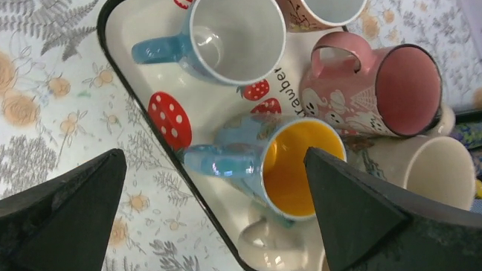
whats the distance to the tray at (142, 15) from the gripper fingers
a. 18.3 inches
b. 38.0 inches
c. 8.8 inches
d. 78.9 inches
c
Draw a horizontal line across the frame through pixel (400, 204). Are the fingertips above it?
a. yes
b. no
a
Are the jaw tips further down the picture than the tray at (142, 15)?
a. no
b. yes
b
